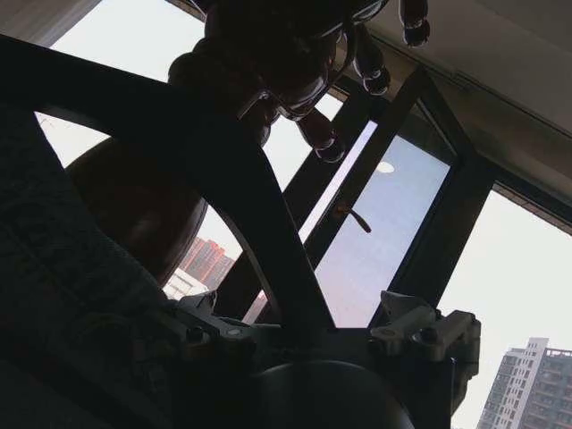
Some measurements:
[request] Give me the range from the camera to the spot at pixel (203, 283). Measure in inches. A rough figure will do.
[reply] 40 inches
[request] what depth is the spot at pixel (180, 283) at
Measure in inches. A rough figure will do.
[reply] 40 inches
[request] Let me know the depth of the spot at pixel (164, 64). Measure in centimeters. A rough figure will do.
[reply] 129 centimeters
